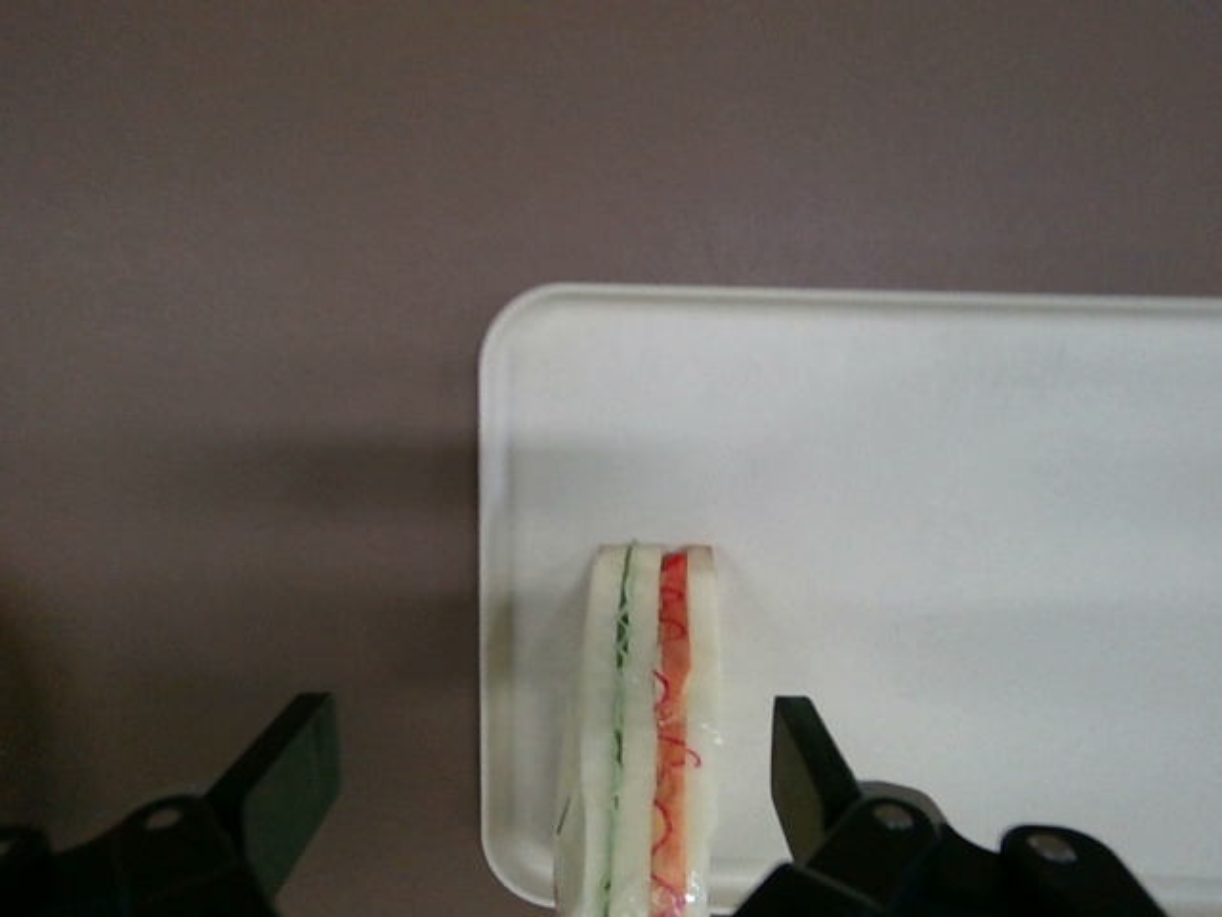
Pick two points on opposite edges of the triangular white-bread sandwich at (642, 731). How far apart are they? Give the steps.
Actual span ~ 5.1 cm
Edge pixels: (570, 728), (717, 735)
Apparent span = sqrt((717 - 570)**2 + (735 - 728)**2) = 147 px
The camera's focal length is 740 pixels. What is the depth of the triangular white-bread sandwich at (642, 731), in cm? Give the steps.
Depth = focal length * actual span / apparent span = 740 * 5.1 / 147 = 25.7 cm
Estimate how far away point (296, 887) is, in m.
0.338
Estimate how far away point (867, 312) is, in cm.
29.5
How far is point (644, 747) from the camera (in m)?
0.248
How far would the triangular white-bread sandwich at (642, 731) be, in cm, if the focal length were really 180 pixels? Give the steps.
Depth = focal length * actual span / apparent span = 180 * 5.1 / 147 = 6.2 cm
